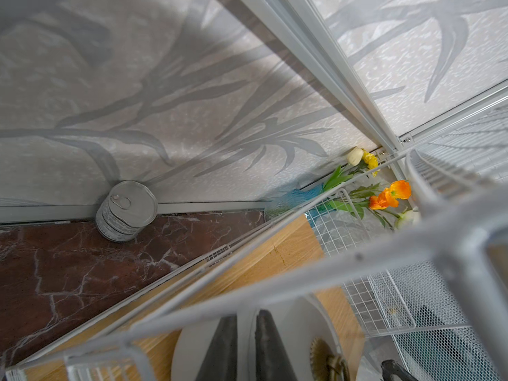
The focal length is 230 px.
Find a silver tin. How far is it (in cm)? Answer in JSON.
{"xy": [127, 211], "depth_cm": 35.4}
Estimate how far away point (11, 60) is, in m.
0.168
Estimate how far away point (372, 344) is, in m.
0.693
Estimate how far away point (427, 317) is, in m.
0.557
